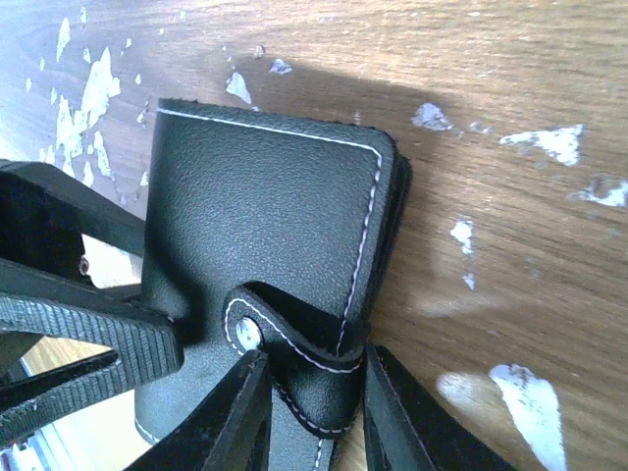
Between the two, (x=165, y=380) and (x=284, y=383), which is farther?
(x=165, y=380)

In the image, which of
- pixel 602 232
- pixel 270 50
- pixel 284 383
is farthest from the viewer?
pixel 270 50

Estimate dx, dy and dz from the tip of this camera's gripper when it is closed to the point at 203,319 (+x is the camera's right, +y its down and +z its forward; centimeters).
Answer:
(-3.1, -1.0, 1.0)

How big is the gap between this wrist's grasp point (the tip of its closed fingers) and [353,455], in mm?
30

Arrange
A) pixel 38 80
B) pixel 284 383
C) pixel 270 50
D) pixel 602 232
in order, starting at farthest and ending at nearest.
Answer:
pixel 38 80
pixel 270 50
pixel 284 383
pixel 602 232

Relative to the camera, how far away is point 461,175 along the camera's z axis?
0.08 m

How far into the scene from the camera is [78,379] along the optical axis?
98mm

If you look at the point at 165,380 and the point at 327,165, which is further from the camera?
the point at 165,380

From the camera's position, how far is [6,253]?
0.438 ft

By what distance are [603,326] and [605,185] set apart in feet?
0.08

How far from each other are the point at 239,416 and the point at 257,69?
9.5 cm

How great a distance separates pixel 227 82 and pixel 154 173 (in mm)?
39

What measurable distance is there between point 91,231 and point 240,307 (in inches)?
2.77

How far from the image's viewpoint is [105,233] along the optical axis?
0.13m

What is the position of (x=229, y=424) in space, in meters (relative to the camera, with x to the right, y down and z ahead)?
(-0.014, 0.030, 0.061)

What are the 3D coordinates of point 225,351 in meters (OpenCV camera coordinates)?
(-0.024, 0.031, 0.103)

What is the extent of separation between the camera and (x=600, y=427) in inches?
2.65

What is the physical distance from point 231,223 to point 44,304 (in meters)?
0.05

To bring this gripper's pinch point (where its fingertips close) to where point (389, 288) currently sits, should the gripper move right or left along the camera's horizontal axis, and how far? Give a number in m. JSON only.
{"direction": "right", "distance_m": 0.017}

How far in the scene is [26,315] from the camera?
88 mm

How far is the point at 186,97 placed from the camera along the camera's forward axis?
0.14m

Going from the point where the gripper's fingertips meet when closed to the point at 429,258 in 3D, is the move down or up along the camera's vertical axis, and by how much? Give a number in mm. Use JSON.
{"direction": "up", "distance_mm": 28}

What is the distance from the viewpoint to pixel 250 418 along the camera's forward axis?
7.3 cm

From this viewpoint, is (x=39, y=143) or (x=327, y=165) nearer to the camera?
(x=327, y=165)

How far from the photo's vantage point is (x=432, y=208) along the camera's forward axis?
0.275 feet

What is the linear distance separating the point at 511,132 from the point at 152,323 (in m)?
0.09

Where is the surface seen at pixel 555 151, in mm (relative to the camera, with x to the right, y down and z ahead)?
(43, -15, 68)
